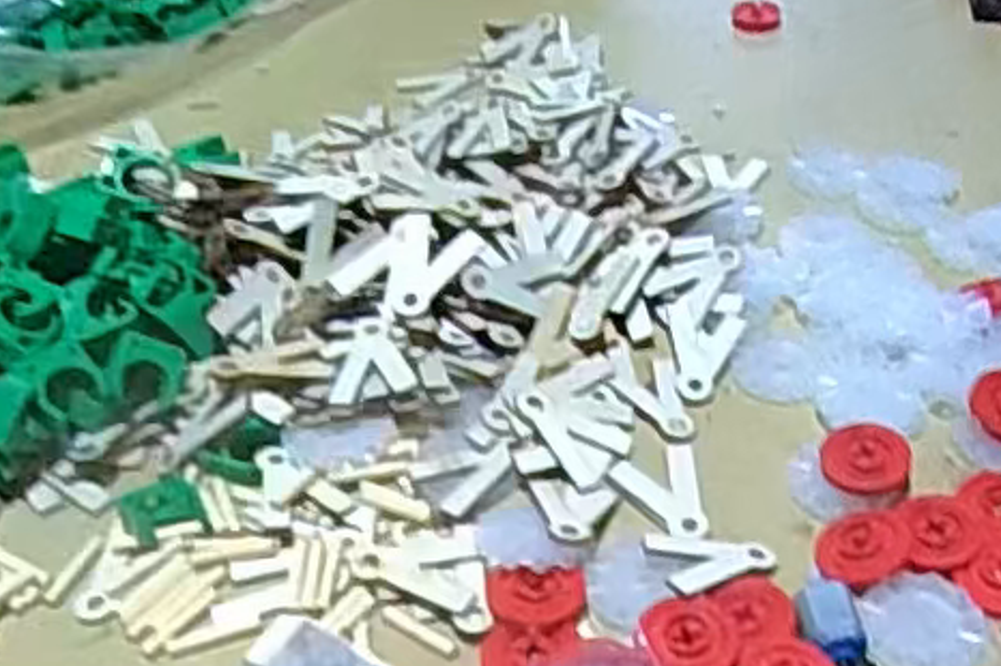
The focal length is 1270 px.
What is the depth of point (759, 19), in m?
0.736
